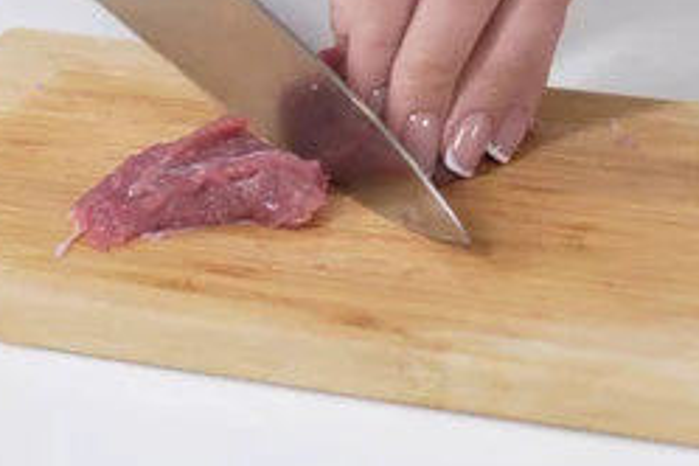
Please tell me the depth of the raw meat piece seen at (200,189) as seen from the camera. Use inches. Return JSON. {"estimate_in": 35.8}
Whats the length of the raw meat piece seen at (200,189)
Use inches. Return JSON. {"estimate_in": 2.9}
